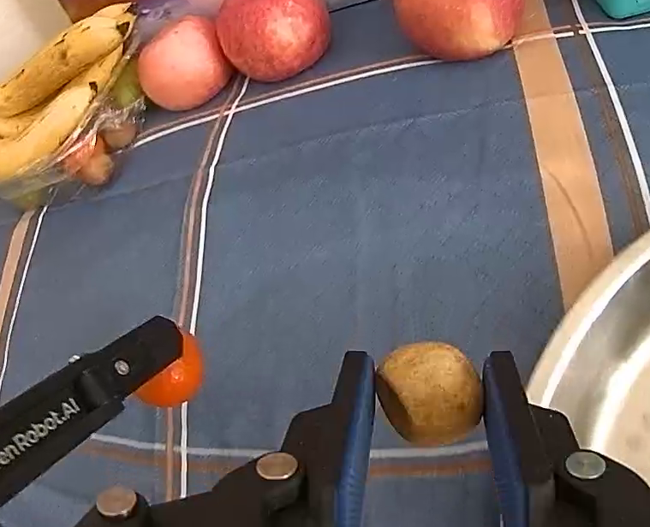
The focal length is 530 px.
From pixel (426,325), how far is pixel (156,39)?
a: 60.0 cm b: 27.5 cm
b
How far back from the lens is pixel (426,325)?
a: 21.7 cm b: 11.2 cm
a
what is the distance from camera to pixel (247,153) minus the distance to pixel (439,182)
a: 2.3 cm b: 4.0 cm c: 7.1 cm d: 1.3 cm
c
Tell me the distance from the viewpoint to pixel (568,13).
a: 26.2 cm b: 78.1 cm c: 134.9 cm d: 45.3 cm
a
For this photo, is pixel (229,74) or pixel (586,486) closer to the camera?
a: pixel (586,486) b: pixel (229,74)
a
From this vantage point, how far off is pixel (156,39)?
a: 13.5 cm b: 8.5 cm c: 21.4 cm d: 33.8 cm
d
